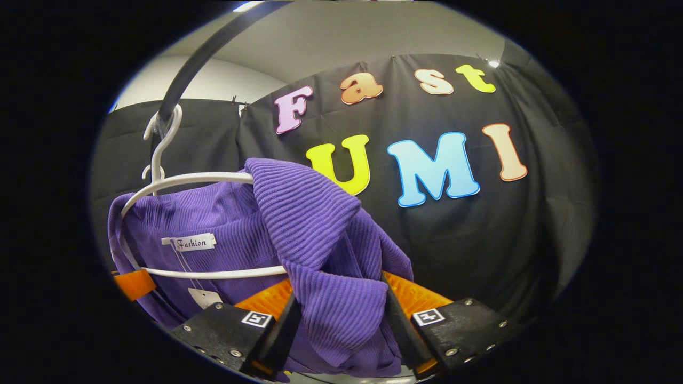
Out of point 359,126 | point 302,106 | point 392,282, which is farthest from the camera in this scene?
point 302,106

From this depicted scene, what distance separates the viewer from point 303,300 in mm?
79

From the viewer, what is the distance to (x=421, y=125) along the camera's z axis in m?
0.654

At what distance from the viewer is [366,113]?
75.7cm

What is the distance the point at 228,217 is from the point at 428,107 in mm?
880

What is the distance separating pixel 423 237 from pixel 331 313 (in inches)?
26.36

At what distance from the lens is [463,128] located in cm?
57.3

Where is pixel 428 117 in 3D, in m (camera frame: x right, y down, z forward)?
(0.398, -0.416, 0.639)

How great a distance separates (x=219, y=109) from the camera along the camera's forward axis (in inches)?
35.32

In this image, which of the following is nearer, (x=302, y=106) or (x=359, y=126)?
(x=359, y=126)

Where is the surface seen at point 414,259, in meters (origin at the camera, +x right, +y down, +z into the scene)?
(0.310, 0.306, 0.636)

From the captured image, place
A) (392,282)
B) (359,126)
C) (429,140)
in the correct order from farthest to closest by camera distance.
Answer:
(359,126) > (429,140) > (392,282)

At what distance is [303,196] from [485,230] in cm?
79.5

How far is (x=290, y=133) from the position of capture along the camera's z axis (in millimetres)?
905

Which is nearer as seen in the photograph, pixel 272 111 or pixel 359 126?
pixel 359 126

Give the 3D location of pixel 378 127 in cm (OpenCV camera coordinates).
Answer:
(16.9, -36.7, 73.5)

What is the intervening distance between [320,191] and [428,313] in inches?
3.65

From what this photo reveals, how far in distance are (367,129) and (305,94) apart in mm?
507

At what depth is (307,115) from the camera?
86.9 centimetres

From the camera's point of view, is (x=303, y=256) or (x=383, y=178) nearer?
(x=303, y=256)

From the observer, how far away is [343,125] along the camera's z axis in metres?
0.799

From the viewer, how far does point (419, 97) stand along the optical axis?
2.128ft

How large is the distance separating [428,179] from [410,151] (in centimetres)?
15.6
